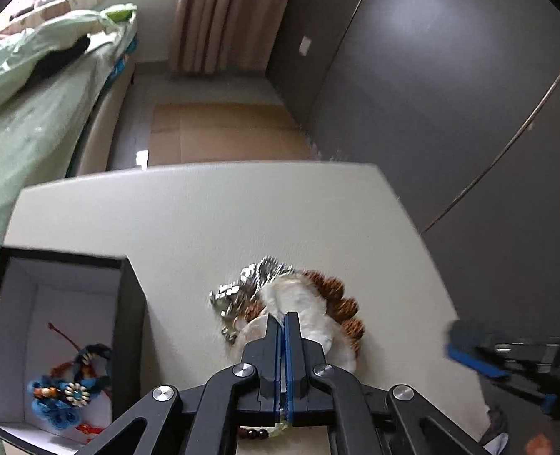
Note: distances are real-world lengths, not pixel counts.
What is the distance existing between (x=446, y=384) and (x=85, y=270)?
0.984 feet

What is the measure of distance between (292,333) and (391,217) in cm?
21.6

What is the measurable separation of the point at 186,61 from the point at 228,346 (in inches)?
59.25

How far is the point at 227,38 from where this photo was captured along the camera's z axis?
1.115 meters

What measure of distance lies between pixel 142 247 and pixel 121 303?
83mm

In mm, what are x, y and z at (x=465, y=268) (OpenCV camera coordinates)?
(448, 87, 497)

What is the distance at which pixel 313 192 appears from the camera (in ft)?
0.851

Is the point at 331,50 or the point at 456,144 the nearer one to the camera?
the point at 456,144

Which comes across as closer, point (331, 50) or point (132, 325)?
point (132, 325)

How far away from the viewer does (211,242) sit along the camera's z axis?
0.197 metres

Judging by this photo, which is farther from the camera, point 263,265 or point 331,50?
point 331,50

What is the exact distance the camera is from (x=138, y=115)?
0.960 m

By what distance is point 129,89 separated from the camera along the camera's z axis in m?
1.075

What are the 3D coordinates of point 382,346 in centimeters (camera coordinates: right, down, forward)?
(8.4, 9.5, 18.1)

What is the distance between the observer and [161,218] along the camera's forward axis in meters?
0.197

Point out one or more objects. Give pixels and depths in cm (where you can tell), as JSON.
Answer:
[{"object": "brown seed-bead bracelet", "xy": [346, 301]}, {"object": "black box", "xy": [129, 296], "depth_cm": 11.7}, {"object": "silver chain", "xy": [246, 284]}, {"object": "white table", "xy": [196, 221], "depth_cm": 20.5}, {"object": "grey wardrobe wall", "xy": [446, 88], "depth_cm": 47.6}]

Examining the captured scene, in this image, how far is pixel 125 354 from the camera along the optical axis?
10.1cm

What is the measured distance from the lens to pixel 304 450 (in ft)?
0.397
